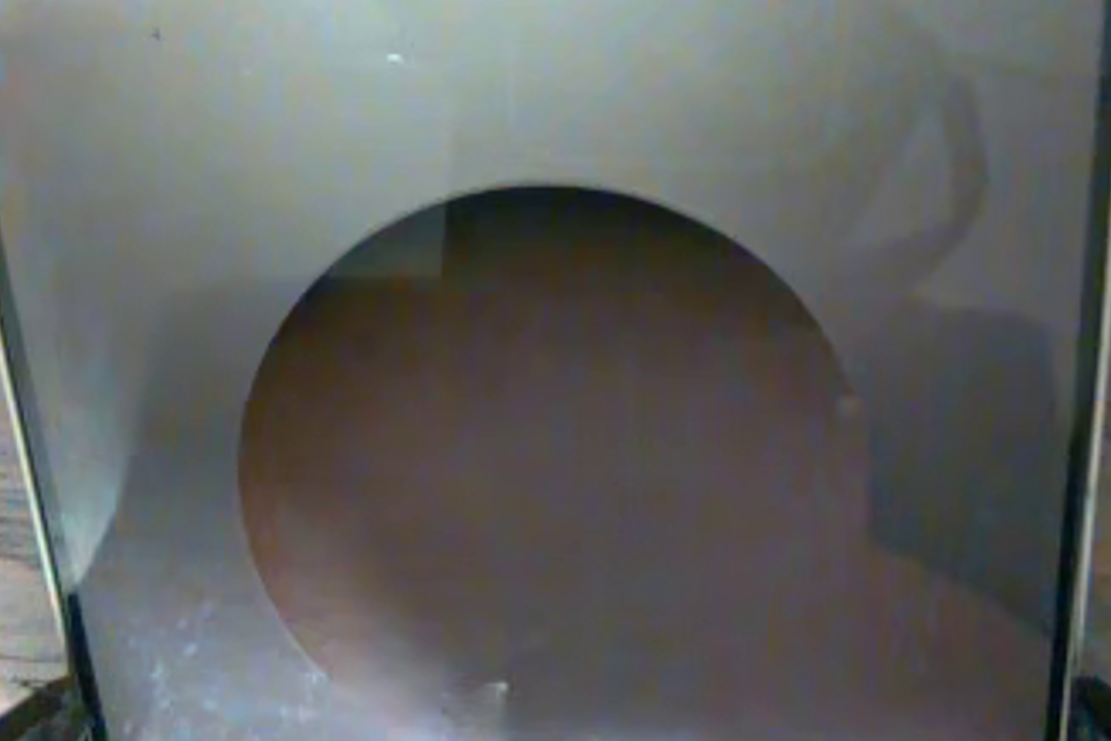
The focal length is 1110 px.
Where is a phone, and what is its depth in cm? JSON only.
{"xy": [538, 83], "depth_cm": 6.9}
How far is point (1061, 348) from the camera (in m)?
0.07
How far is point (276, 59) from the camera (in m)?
0.07
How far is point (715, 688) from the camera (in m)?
0.08
